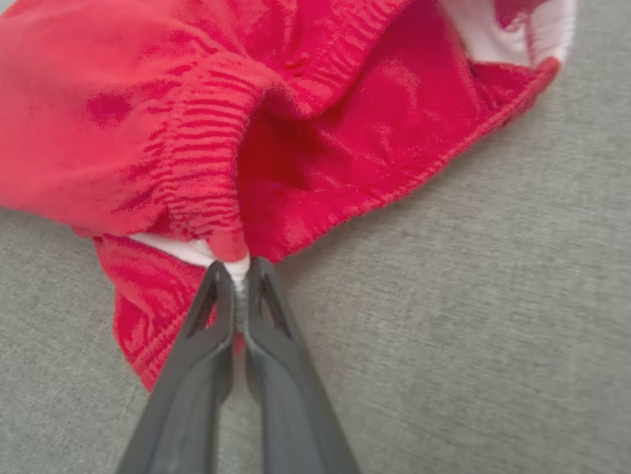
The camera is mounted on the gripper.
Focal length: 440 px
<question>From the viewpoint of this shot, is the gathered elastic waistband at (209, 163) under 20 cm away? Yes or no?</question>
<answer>Yes</answer>
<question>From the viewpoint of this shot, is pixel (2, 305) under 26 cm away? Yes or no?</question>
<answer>Yes</answer>
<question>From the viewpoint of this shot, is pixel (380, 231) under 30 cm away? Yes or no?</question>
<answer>Yes</answer>
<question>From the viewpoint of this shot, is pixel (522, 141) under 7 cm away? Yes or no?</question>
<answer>No</answer>
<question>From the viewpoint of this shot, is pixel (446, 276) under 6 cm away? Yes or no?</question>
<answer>No</answer>
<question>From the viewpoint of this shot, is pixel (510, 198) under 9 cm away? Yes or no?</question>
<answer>No</answer>
